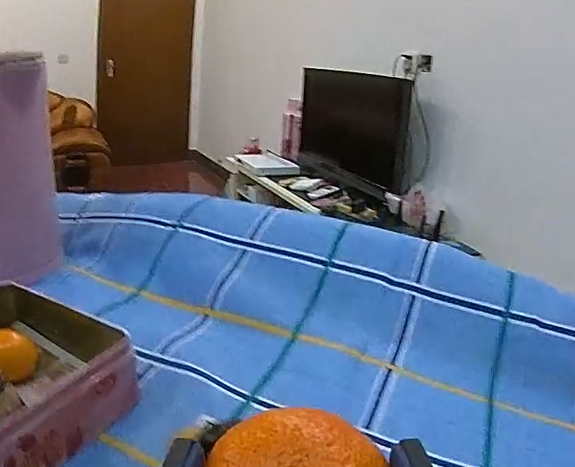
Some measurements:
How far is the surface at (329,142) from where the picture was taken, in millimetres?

2220

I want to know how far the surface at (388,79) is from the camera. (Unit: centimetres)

179.6

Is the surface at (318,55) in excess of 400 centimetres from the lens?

Nope

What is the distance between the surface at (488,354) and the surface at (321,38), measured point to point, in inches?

94.9

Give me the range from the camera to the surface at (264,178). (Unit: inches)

90.8

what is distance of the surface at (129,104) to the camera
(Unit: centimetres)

424.8

